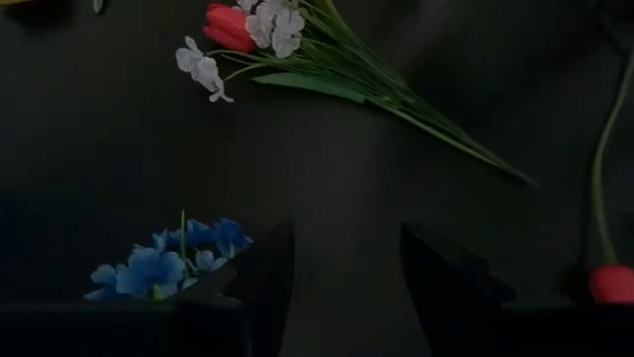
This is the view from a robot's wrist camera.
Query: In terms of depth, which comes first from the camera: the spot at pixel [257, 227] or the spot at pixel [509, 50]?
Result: the spot at pixel [257, 227]
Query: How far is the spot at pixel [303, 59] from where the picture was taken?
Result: roughly 27.9 cm
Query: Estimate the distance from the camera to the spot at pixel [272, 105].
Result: roughly 28.5 cm
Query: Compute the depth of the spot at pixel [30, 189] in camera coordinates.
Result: roughly 23.2 cm
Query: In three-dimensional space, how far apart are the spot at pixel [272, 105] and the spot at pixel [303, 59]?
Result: roughly 4.8 cm
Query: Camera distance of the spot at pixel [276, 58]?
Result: roughly 27.2 cm
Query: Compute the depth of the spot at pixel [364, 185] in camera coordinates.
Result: roughly 28.2 cm
